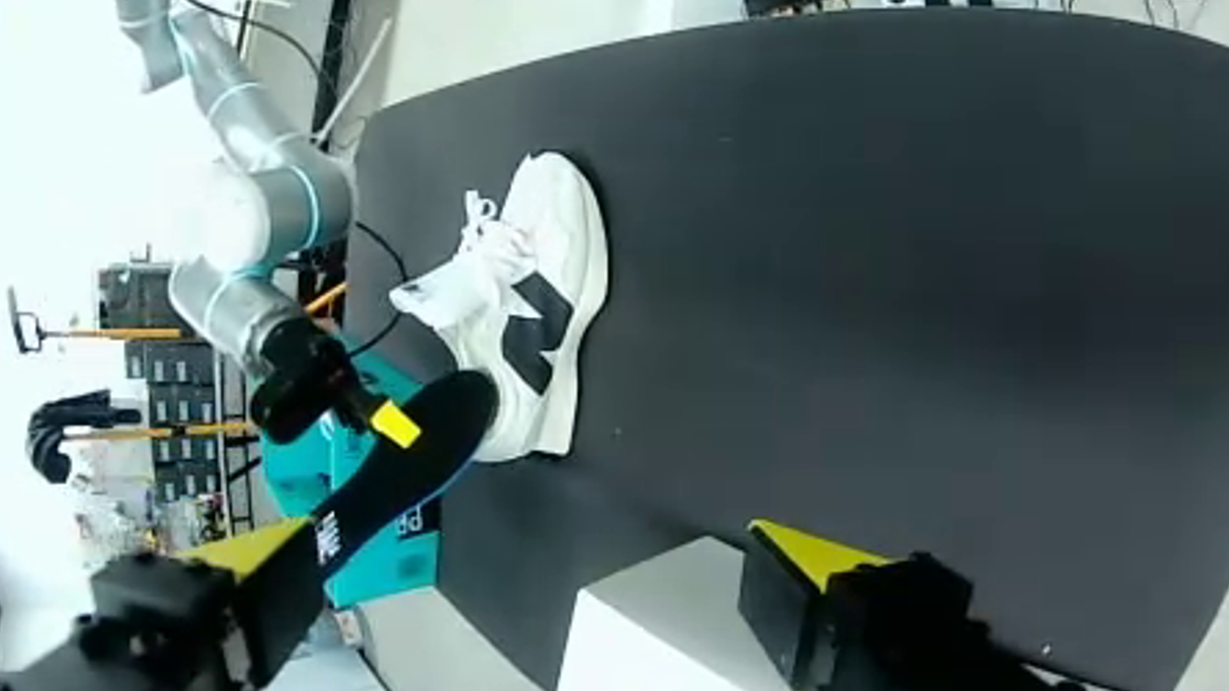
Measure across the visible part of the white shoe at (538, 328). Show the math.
Physical span ≈ 22.0 cm
Edges: (464, 194), (579, 402)
Apparent span = sqrt((579 - 464)^2 + (402 - 194)^2) = 238 px
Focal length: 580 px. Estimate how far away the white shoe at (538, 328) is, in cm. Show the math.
Depth = focal length * physical span / apparent span = 580 * 22.0 / 238 = 53.6 cm
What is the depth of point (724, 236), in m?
0.415
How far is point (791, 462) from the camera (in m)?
0.372
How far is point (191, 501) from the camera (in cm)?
299.2
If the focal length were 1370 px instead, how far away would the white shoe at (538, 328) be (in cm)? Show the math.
Depth = focal length * physical span / apparent span = 1370 * 22.0 / 238 = 126.6 cm
